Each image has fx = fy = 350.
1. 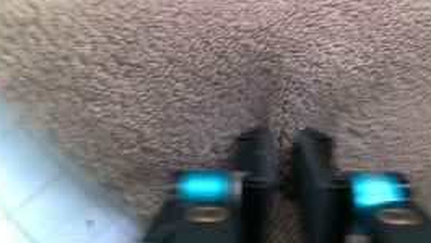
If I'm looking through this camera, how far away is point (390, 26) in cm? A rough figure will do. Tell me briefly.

Measured from the camera, point (390, 26) is 12 cm away.

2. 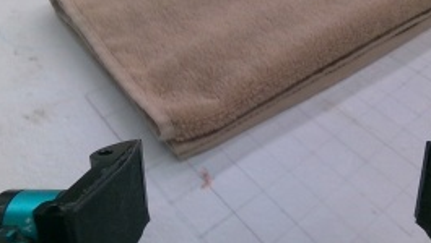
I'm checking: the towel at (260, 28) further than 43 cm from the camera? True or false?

False

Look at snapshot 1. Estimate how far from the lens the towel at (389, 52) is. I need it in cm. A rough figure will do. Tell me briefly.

The distance between the lens and the towel at (389, 52) is 12 cm.

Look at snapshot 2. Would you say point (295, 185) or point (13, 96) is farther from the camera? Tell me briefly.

Seen from the camera, of point (295, 185) and point (13, 96) the further one is point (13, 96).

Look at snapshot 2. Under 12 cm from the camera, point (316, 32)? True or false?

False

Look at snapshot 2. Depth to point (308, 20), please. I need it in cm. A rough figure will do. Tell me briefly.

Measured from the camera, point (308, 20) is 24 cm away.

